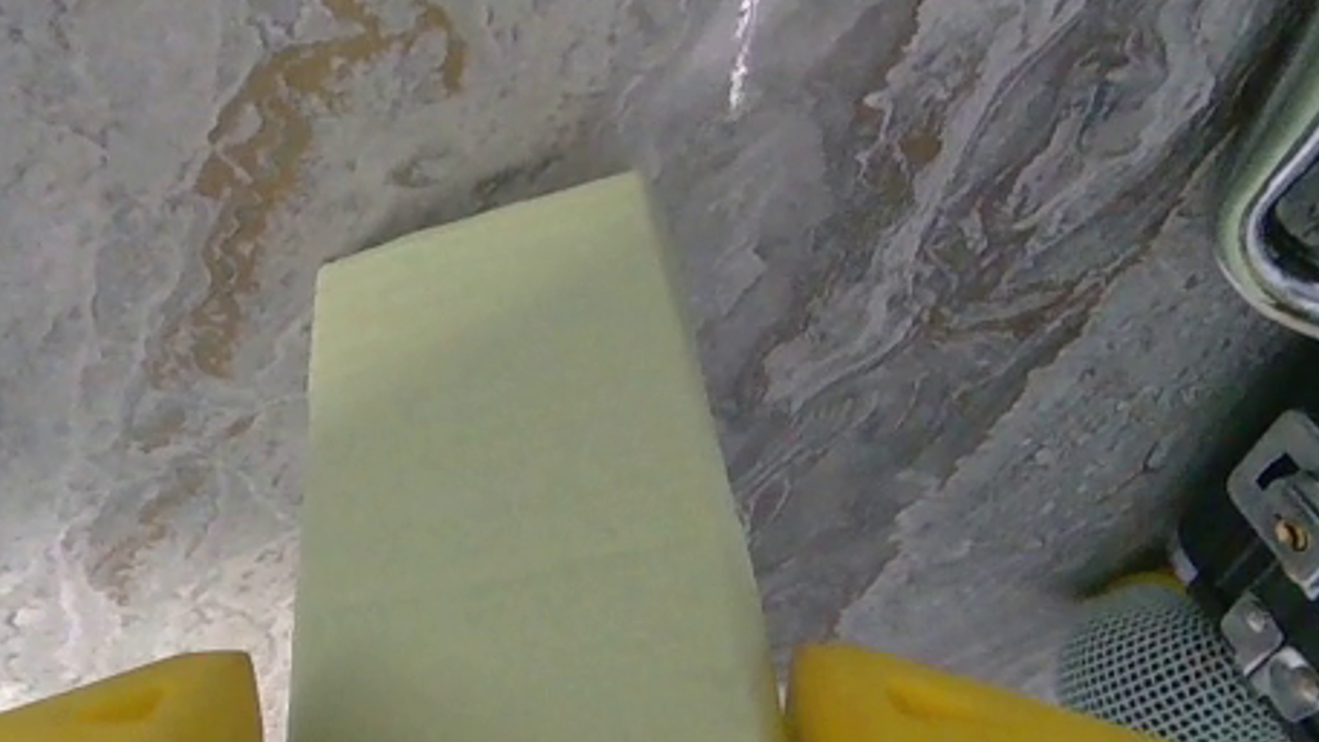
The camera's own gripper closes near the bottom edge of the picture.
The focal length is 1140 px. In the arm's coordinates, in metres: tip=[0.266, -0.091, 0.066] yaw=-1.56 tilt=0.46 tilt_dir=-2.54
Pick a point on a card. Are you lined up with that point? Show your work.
Card: at (515, 573)
Where the gripper would land: (431, 412)
Error right in the image ≈ 0.003 m
Error up in the image ≈ 0.007 m (measured in the arm's xy plane; from this camera angle, the point appears below the landing spot)
Image right, in the arm's axes = (cos(yaw), sin(yaw)) = (cos(-1.56), sin(-1.56)) = (0.011, -1.000)
Image up, in the arm's axes = (-sin(yaw), cos(yaw)) = (1.000, 0.011)
Move = error right × image right + error up × image up = 0.003 × (0.011, -1.000) + 0.007 × (1.000, 0.011) = (0.007, -0.003) m
Target = tip + move = (0.266, -0.091) + (0.007, -0.003) = (0.273, -0.094) m
Length of the move = √(0.007² + (-0.003)²) = 0.008 m
Lined up (within 0.02 m)? 0.008 < 0.02, so yes
